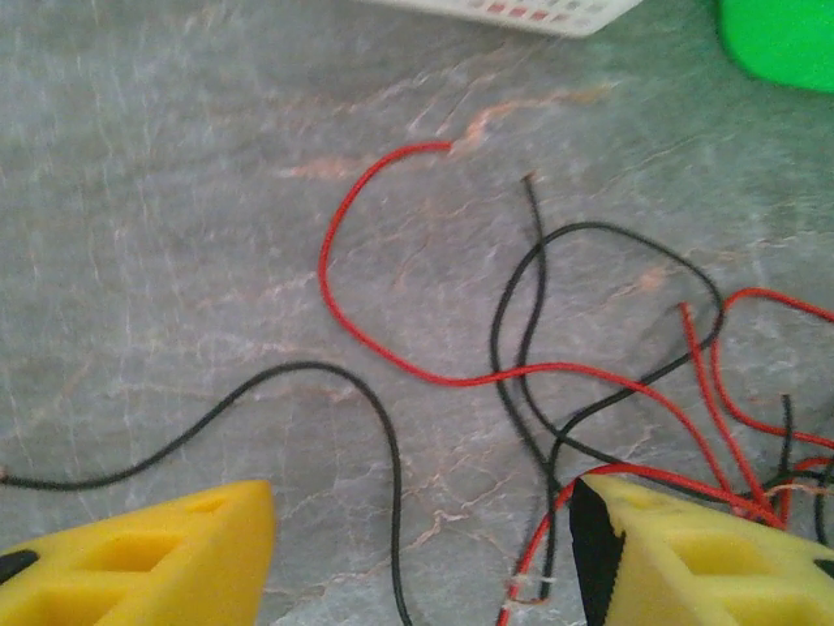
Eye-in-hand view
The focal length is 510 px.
the green basket @ (779,39) offset from fingertips (inches) ... 6.8 right, 3.3 up and 8.3 forward
